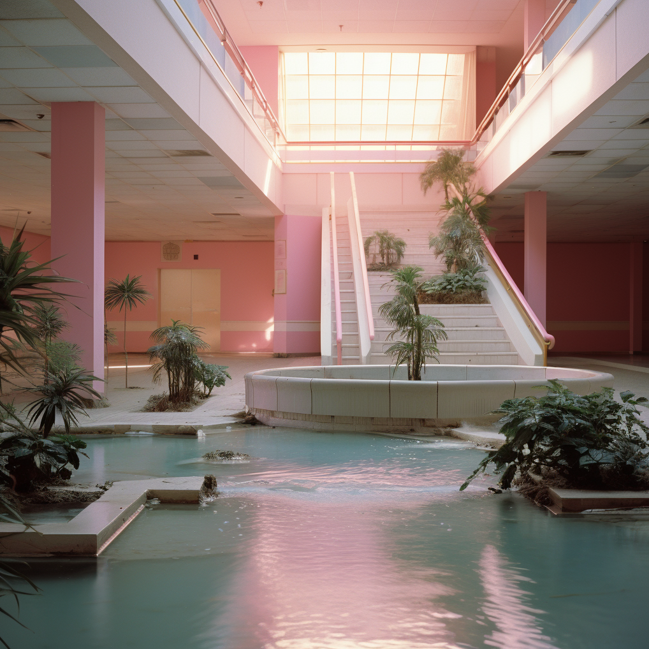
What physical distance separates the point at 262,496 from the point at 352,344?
7583 mm

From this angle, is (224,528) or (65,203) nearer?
(224,528)

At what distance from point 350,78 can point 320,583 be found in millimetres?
20686

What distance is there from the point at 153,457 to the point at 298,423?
1824 mm

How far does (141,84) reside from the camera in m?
7.13

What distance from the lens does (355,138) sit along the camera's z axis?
2237 cm

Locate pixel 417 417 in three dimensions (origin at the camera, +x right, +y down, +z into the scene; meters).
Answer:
(0.96, 0.96, 6.67)

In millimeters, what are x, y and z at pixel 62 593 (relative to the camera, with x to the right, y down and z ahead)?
(-1113, 1143, 2748)

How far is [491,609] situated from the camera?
2.59 m

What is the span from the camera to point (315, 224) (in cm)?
1687

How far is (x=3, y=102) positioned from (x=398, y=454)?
6176 millimetres

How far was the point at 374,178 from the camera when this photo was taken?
17.3 meters

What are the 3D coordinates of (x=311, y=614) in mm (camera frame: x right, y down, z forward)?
(-51, 1142, 2548)

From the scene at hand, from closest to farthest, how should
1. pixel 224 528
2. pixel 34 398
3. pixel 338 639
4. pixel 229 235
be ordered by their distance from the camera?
pixel 338 639 < pixel 224 528 < pixel 34 398 < pixel 229 235

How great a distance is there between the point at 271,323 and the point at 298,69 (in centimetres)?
827

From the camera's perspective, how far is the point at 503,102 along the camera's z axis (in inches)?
521

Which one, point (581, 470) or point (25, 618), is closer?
point (25, 618)

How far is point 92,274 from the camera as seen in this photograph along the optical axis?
25.6ft

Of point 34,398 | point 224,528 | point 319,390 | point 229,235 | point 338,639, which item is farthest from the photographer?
point 229,235

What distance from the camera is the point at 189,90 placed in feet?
26.9

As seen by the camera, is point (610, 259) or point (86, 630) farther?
point (610, 259)

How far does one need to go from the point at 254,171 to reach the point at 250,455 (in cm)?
816

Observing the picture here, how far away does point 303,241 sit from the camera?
16825mm
